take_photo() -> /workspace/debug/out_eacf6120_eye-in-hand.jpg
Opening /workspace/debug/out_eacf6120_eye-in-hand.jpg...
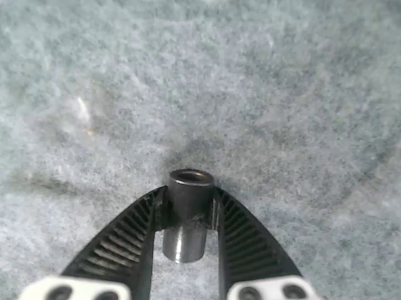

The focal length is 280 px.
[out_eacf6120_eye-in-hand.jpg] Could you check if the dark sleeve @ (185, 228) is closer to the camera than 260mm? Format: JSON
{"estimate": true}
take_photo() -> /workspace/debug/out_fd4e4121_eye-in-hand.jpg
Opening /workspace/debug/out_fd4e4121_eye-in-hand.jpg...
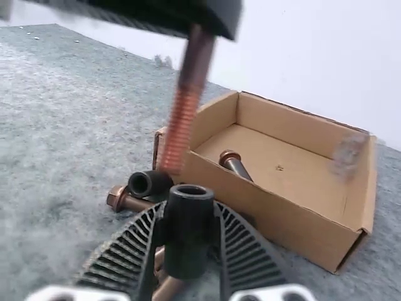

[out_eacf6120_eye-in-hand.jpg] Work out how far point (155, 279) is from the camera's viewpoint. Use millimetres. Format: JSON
{"estimate_mm": 135}
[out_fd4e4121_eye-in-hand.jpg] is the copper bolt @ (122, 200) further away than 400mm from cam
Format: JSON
{"estimate": false}
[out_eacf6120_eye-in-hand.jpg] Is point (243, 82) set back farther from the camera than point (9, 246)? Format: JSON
{"estimate": false}
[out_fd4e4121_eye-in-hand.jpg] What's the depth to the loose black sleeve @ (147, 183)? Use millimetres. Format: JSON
{"estimate_mm": 198}
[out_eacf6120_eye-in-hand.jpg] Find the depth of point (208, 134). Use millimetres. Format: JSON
{"estimate_mm": 112}
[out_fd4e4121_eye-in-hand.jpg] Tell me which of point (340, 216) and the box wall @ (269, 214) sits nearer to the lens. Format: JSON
{"estimate": "box wall @ (269, 214)"}
